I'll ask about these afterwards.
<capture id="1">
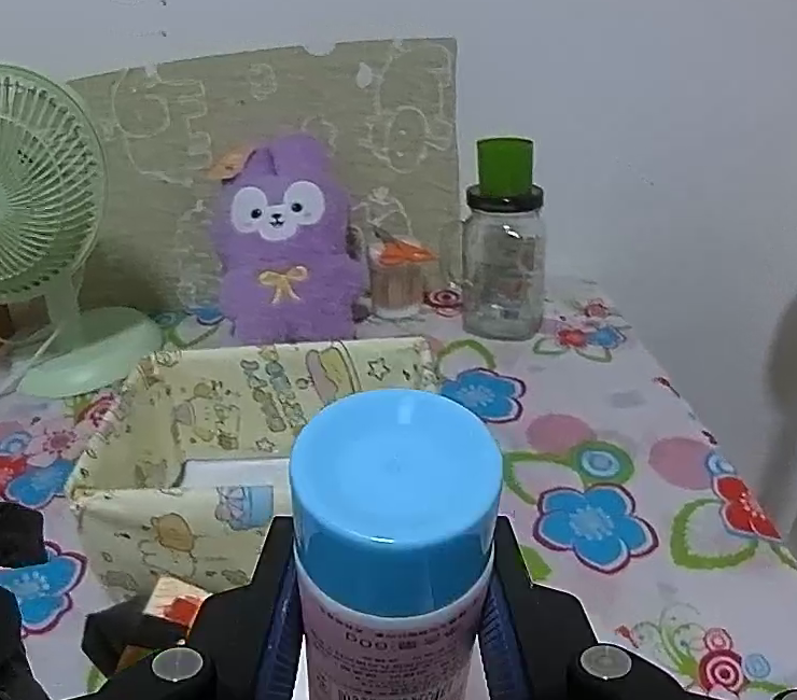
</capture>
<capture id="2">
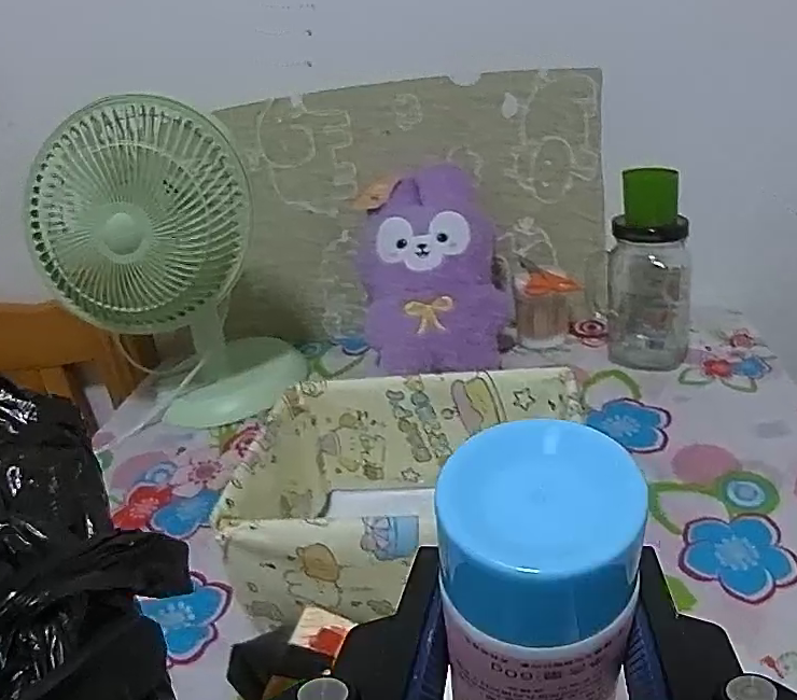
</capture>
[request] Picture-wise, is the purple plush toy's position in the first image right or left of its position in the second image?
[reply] left
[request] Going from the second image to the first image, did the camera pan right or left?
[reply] right
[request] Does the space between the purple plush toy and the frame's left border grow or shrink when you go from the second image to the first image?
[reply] shrink
